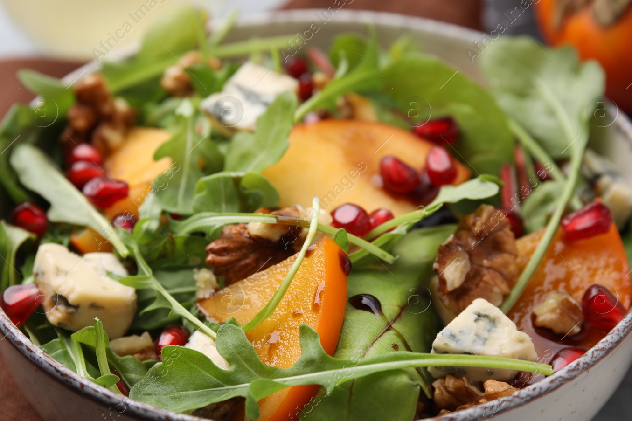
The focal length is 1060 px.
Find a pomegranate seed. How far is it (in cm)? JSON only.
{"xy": [586, 222], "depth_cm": 28.0}
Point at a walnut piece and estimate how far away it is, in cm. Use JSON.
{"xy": [477, 260], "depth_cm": 27.0}
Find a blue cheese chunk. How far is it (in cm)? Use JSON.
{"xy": [482, 341], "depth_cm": 24.7}
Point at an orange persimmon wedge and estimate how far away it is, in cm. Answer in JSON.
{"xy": [286, 321], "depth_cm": 25.5}
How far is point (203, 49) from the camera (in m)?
0.34
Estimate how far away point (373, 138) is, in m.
0.31
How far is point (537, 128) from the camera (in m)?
0.33
